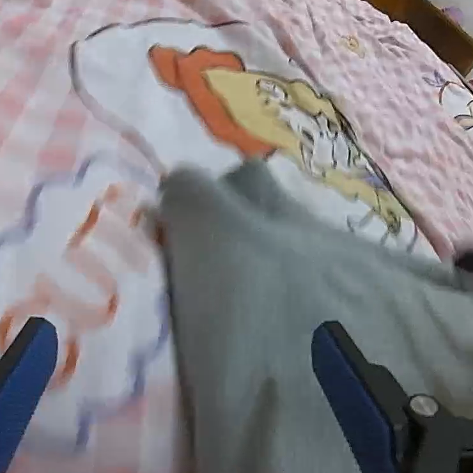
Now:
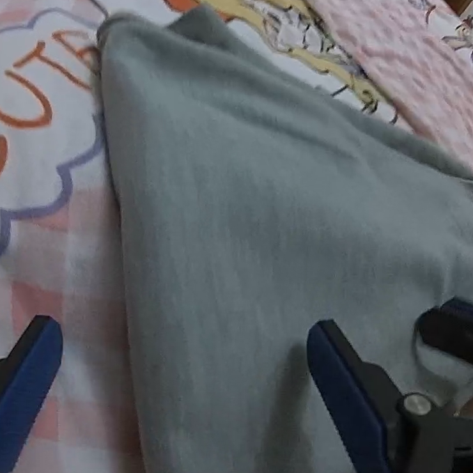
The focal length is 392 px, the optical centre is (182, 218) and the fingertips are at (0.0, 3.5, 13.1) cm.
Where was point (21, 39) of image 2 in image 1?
[73, 201]
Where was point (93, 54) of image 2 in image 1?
[149, 217]
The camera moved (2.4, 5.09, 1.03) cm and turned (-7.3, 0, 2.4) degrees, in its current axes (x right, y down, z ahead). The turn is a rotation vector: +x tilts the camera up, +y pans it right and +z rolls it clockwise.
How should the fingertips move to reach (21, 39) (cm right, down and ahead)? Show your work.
Same point in image 1: (73, 201)
Lens distortion: too large to triangulate
Depth by eye: about 15.3 cm
Right of the camera: about -7.3 cm
Down from the camera: about -8.1 cm
From the fingertips = (right, down, depth) - fingertips = (-7.3, -8.1, 15.3) - (0.0, 3.5, 13.1) = (-7.3, -11.6, 2.2) cm
Is that point where the fingertips would close? no
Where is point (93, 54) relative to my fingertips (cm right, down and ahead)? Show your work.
Same point in image 1: (149, 217)
Lens distortion: too large to triangulate
Depth by eye: about 16.3 cm
Right of the camera: about -4.0 cm
Down from the camera: about -7.4 cm
From the fingertips = (right, down, depth) - fingertips = (-4.0, -7.4, 16.3) - (0.0, 3.5, 13.1) = (-4.0, -10.9, 3.2) cm
Is that point where the fingertips would close? no
